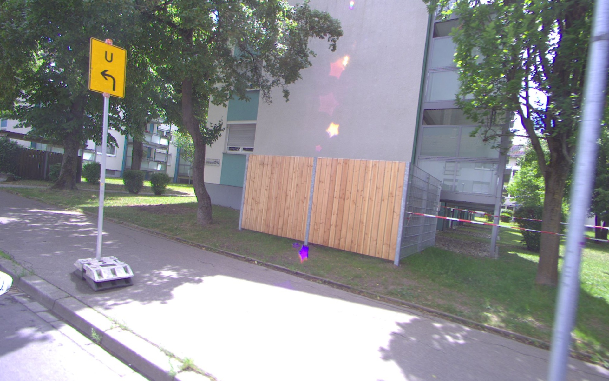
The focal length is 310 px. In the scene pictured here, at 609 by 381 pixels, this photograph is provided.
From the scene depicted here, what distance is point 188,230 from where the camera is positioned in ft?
25.1

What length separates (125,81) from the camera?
4.21 meters

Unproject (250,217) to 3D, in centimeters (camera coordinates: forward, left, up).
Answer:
(807, 143, -45)

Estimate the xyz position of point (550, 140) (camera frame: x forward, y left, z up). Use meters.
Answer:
(5.58, -4.35, 1.00)

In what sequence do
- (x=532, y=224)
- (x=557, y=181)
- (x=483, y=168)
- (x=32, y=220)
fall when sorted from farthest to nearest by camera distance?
1. (x=532, y=224)
2. (x=483, y=168)
3. (x=32, y=220)
4. (x=557, y=181)

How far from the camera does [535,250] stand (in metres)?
12.0

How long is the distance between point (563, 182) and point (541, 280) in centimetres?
174

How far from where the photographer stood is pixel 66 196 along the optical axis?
12.2m

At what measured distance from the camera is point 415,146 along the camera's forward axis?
32.0 ft

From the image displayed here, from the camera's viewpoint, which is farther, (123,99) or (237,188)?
(237,188)

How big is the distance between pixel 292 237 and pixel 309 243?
0.48m

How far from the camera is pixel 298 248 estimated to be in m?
6.90

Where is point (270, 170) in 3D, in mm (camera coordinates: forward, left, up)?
(7812, 896, 671)

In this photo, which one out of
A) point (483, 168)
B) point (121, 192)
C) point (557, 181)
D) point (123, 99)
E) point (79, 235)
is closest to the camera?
point (123, 99)

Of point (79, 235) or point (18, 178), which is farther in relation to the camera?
point (18, 178)

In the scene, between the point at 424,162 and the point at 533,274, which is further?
the point at 424,162

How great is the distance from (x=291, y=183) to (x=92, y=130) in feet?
35.5

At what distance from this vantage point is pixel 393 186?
243 inches

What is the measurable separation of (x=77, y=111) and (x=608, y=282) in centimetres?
1887

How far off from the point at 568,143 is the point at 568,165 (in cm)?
45

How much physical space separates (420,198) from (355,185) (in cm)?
153

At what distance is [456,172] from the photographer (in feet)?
30.5

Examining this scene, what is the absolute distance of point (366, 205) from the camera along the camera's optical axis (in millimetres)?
6422
